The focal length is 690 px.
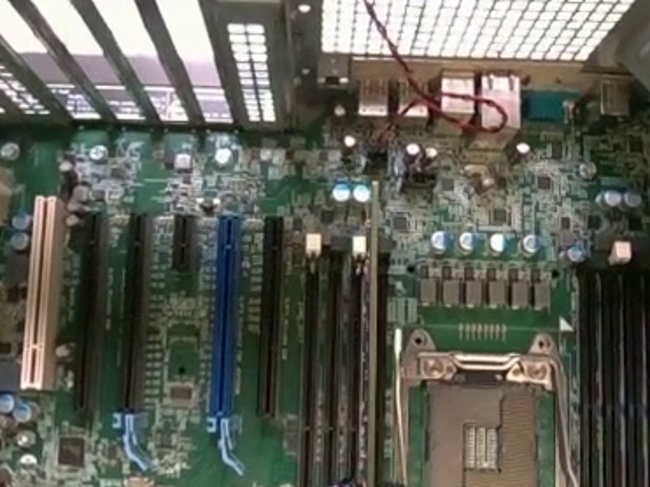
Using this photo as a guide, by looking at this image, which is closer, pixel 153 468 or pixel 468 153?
pixel 153 468

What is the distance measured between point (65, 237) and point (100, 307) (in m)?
0.037

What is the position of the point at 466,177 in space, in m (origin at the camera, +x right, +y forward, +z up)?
(0.066, 0.327, 0.030)

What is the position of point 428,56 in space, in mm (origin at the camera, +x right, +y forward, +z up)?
(43, 301, 78)

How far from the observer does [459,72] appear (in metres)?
0.308

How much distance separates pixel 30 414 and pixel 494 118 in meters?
0.239

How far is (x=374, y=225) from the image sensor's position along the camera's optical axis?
12.45 inches

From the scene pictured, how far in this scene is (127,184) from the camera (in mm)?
324

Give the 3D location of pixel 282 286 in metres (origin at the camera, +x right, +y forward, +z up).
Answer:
(-0.019, 0.310, -0.020)

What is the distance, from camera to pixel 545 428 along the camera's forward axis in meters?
0.303

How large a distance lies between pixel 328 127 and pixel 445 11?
85 mm

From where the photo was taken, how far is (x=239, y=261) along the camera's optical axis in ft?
1.022

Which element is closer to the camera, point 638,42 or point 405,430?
point 638,42

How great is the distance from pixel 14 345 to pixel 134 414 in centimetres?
6.6

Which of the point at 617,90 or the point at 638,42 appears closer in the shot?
the point at 638,42

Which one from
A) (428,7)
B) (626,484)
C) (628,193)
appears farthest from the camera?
(628,193)

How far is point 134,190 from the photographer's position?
0.324 metres

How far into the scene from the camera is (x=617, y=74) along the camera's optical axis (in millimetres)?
310

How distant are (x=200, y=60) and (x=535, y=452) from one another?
0.710 ft

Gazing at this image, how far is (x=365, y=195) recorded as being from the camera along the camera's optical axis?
0.316 m

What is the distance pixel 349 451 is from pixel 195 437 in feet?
0.226

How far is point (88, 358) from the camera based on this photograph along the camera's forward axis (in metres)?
0.297

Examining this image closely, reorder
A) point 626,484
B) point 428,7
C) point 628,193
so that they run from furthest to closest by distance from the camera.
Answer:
point 628,193 > point 626,484 > point 428,7
